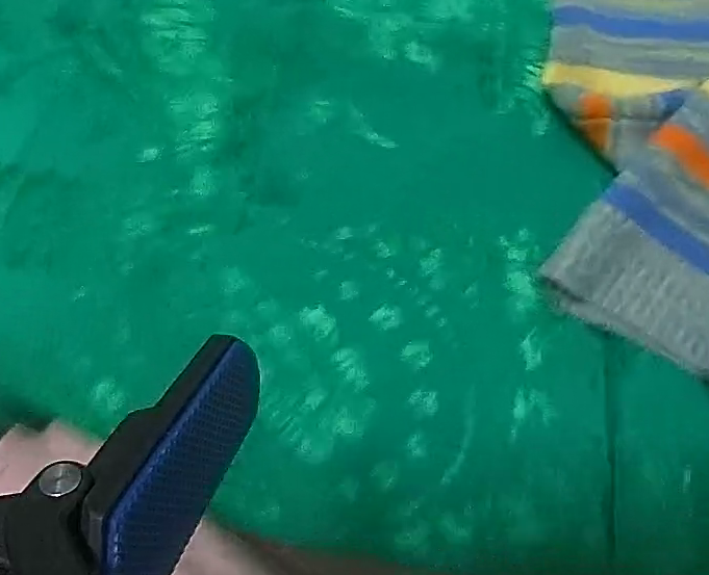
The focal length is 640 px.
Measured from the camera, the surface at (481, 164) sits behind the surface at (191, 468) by 12 cm.
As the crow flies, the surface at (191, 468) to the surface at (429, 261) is 13 cm.
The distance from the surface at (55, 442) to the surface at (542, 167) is 21 cm.
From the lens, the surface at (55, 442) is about 22 cm away.
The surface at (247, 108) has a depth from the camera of 24 cm.
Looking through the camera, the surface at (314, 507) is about 20 cm away.
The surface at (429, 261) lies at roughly 21 cm from the camera.
